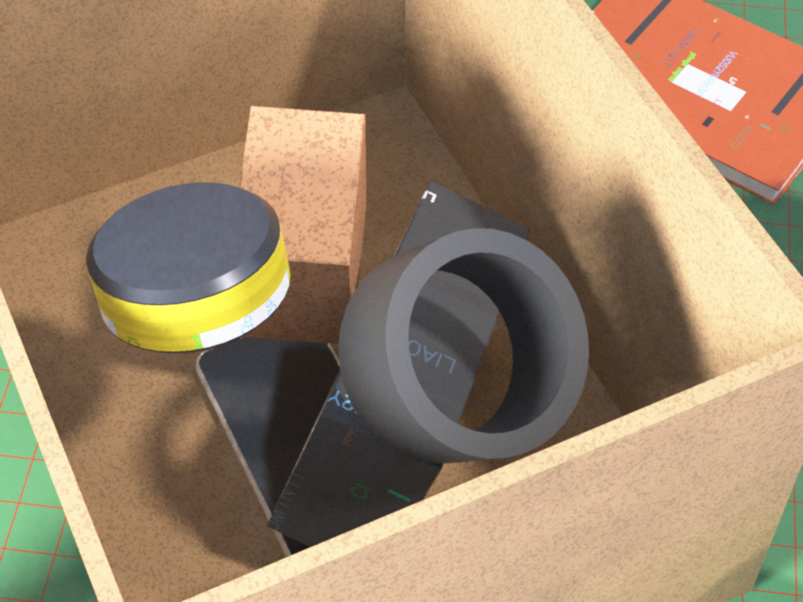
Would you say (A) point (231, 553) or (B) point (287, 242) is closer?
(B) point (287, 242)

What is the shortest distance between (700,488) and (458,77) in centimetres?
33.2

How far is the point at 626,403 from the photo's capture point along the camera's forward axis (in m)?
0.818

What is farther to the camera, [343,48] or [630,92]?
[343,48]

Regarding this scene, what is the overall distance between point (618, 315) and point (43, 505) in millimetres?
316

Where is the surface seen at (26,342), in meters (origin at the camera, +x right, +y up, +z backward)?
(-0.211, -0.024, -0.861)

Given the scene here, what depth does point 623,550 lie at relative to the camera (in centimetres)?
65.4

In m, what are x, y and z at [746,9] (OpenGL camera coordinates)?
(0.231, 0.195, -1.022)

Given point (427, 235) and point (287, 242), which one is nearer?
point (287, 242)

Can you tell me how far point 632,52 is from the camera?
38.55 inches

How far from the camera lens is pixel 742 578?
750 millimetres

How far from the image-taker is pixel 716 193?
2.094 ft

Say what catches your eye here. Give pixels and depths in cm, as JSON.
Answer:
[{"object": "can", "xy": [189, 267], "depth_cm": 64.0}]

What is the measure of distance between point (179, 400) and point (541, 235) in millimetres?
219

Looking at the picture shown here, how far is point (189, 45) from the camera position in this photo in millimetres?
871

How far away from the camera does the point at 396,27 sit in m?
0.934

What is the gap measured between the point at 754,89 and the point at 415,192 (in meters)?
0.226

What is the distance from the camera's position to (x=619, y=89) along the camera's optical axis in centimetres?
68.8
